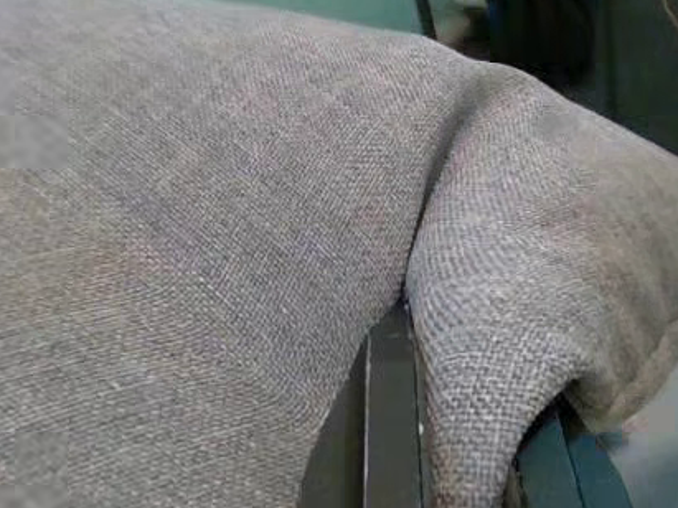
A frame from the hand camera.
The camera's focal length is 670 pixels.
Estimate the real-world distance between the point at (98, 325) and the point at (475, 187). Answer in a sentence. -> As the crow flies, the point at (98, 325) to the point at (475, 187) is 6.2 cm.
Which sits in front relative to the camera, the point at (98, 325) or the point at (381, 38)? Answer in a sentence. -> Of the two, the point at (98, 325) and the point at (381, 38), the one nearest the camera is the point at (98, 325).
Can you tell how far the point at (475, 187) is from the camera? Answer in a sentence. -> Along the camera's viewing axis, the point at (475, 187) is 11.0 cm out.
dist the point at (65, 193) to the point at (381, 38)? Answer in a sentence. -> The point at (65, 193) and the point at (381, 38) are 7.0 cm apart.
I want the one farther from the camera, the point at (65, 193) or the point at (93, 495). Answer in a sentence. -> Checking the point at (65, 193) against the point at (93, 495), the farther from the camera turns out to be the point at (65, 193).
